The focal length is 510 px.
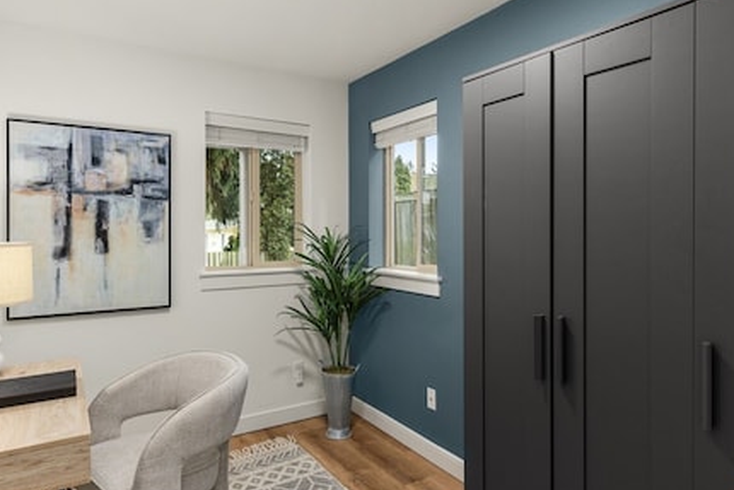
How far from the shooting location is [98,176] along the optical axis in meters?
2.99

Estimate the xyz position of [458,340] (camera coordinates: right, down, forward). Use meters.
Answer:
(0.52, 0.54, 2.89)

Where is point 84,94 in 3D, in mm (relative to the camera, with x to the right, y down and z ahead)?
(-1651, -879, 2954)

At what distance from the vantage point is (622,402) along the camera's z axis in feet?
4.79

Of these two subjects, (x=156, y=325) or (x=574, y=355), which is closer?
(x=574, y=355)

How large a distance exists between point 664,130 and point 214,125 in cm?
281

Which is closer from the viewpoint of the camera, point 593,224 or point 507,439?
point 593,224

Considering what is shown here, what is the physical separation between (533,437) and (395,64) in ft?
8.36

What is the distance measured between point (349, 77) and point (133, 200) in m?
1.77

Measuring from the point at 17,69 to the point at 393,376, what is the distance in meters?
2.89

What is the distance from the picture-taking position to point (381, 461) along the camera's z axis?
3.12m

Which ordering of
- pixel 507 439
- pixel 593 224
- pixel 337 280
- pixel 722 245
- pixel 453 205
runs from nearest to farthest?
pixel 722 245
pixel 593 224
pixel 507 439
pixel 453 205
pixel 337 280

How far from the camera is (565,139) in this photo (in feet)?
5.22

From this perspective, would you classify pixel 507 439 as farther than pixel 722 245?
Yes

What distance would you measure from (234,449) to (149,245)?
141 cm

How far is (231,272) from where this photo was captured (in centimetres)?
349

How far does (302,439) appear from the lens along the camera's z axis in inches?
135

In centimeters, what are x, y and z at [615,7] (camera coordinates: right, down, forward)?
(101, -96, 204)

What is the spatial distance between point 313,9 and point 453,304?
177 cm

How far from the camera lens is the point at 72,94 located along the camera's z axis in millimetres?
2920

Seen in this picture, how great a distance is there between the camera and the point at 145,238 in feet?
10.3

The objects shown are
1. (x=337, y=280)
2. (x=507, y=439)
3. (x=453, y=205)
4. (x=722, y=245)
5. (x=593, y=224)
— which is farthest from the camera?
(x=337, y=280)

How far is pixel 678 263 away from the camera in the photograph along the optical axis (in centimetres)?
131
